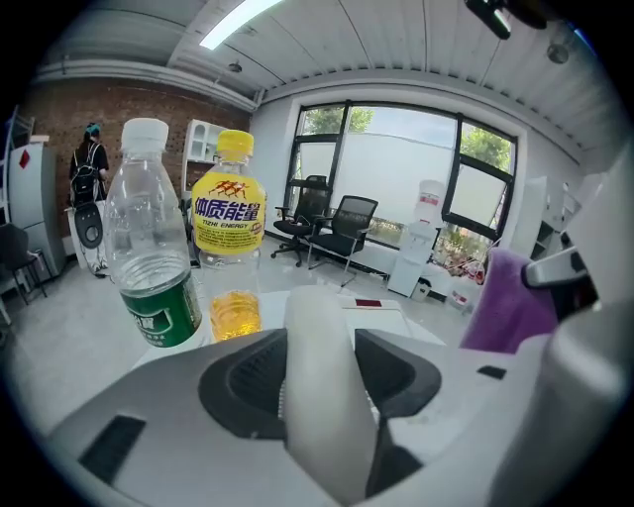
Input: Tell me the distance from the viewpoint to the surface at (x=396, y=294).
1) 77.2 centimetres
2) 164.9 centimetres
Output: 2) 164.9 centimetres
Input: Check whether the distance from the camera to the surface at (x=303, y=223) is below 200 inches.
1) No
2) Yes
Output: 2) Yes
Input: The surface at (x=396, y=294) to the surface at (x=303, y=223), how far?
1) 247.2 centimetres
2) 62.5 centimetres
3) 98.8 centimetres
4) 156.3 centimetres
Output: 4) 156.3 centimetres
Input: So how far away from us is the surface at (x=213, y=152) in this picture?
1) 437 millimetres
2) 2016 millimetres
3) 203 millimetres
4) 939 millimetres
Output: 2) 2016 millimetres
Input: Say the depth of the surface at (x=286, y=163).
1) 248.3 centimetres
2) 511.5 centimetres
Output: 1) 248.3 centimetres
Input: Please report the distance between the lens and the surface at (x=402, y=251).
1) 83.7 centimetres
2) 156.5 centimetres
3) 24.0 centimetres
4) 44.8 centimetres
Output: 2) 156.5 centimetres
